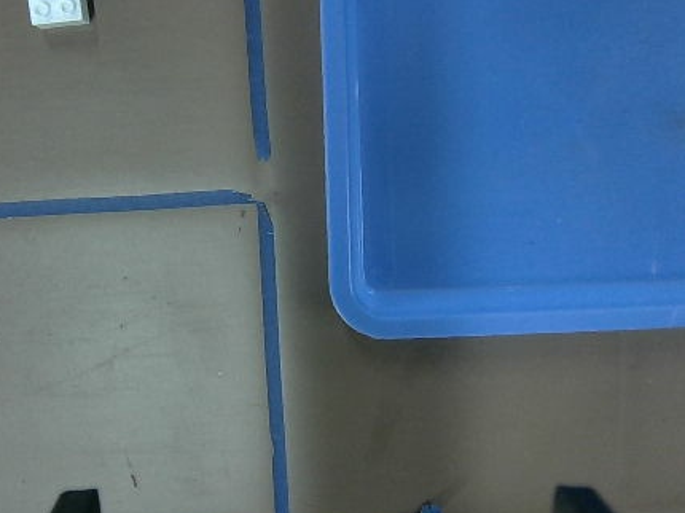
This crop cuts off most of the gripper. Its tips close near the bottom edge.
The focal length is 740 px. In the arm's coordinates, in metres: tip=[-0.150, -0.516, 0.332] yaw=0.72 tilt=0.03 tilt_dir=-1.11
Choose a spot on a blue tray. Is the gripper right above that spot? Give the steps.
Blue tray: pixel (550, 75)
Spot straight below the gripper: (296, 247)
Offset right in the picture ≈ 0.165 m
Offset up in the picture ≈ 0.111 m
Picture right, in the arm's axes = (cos(yaw), sin(yaw)) = (cos(0.72), sin(0.72)) = (0.752, 0.659)
Picture up, in the arm's axes = (-sin(yaw), cos(yaw)) = (-0.659, 0.752)
Move = offset right × picture right + offset up × picture up = 0.165 × (0.752, 0.659) + 0.111 × (-0.659, 0.752) = (0.051, 0.192) m
Goal = tip + move = (-0.150, -0.516) + (0.051, 0.192) = (-0.099, -0.324) m
Length of the move = √(0.051² + 0.192²) = 0.199 m
Lined up (within 0.02 m)? 0.199 ≥ 0.02, so no
